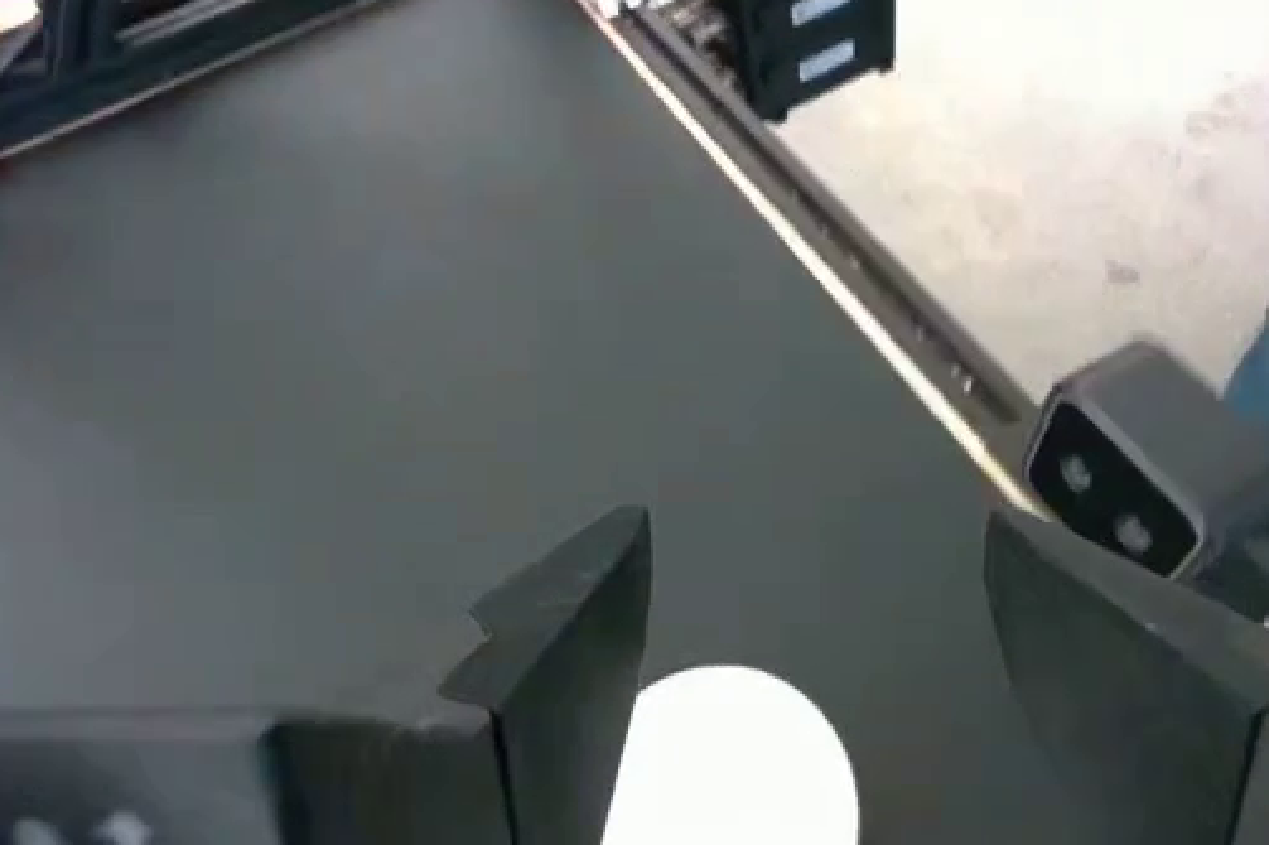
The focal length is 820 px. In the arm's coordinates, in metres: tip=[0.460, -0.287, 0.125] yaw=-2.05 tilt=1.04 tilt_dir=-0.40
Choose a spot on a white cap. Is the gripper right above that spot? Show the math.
White cap: at (732, 747)
Spot straight below the gripper: (845, 761)
Offset right in the image ≈ -0.017 m
Offset up in the image ≈ -0.015 m
Image right, in the arm's axes = (cos(yaw), sin(yaw)) = (cos(-2.05), sin(-2.05)) = (-0.461, -0.887)
Image up, in the arm's axes = (-sin(yaw), cos(yaw)) = (0.887, -0.461)
Move = offset right · image right + offset up · image up = -0.017 · (-0.461, -0.887) + (-0.015) · (0.887, -0.461) = (-0.005, 0.022) m
Goal = tip + move = (0.460, -0.287) + (-0.005, 0.022) = (0.455, -0.265) m
Distance to move = √((-0.005)² + 0.022²) = 0.023 m
Lined up (within 0.02 m)? 0.023 ≥ 0.02, so no
